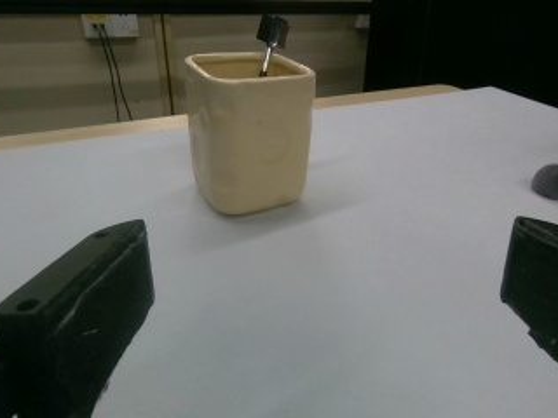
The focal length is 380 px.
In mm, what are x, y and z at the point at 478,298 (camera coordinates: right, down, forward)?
(130, 59, 242)

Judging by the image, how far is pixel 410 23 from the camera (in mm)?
1402

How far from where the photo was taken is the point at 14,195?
32.1 cm

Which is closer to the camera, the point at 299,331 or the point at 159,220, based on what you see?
the point at 299,331

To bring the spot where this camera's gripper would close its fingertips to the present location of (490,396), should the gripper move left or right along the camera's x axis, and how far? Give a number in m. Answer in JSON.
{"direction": "right", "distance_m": 0.094}

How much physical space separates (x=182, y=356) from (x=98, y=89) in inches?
54.60

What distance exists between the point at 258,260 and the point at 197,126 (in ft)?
0.360

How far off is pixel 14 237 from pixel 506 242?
0.371 m

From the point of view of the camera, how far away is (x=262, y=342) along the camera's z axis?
8.22 inches

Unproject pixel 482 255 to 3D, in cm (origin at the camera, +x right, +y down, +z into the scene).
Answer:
(15.3, 3.5, 27.9)

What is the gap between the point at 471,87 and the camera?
1.290 metres

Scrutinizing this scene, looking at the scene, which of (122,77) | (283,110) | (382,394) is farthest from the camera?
(122,77)

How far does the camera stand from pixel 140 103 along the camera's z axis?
1455mm

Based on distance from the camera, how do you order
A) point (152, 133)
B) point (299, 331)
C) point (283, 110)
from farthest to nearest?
point (152, 133)
point (283, 110)
point (299, 331)

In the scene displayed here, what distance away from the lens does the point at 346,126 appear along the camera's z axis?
0.486 metres

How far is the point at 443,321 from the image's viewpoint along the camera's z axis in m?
0.225

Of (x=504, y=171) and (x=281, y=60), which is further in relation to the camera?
(x=504, y=171)

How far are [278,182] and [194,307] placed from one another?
118 millimetres

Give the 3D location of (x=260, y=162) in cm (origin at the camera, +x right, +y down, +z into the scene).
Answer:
(-1.3, -3.4, 28.0)

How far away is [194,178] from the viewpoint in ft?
1.168

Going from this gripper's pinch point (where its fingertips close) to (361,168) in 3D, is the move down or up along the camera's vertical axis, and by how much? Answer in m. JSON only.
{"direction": "up", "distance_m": 0.050}

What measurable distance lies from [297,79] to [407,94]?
0.497m

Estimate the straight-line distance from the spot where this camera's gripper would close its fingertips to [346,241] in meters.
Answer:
0.178

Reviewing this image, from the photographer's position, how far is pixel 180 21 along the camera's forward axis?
1.407 metres

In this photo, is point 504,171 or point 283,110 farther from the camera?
point 504,171

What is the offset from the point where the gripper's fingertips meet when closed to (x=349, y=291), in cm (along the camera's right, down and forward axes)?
(3.3, 4.6, 12.9)

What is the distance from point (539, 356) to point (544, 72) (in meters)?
1.134
